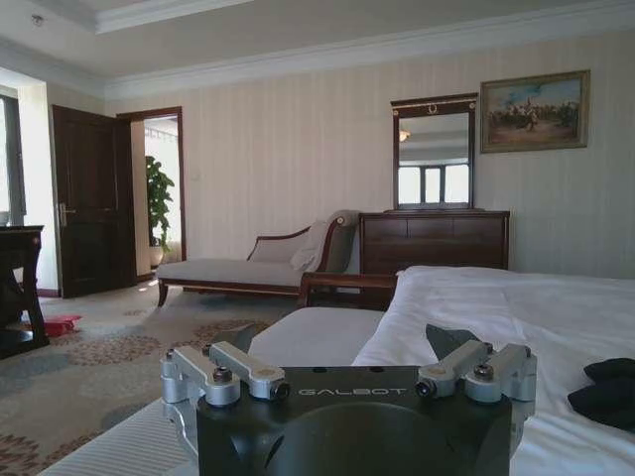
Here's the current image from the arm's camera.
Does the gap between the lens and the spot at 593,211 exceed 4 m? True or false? False
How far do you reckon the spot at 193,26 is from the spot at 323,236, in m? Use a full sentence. The Euclidean distance from the spot at 193,26 to the spot at 323,236 measures 2.10 m.
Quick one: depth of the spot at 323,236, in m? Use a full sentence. The camera sees the spot at 323,236 at a depth of 3.15 m.
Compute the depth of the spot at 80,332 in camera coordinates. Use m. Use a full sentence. From the lens, the spot at 80,332 is about 2.89 m away.
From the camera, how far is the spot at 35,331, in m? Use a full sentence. The range from the camera to the spot at 35,331 is 2.53 m.
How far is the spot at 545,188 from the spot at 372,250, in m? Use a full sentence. As the crow flies, the spot at 545,188 to the spot at 372,250 is 1.54 m.
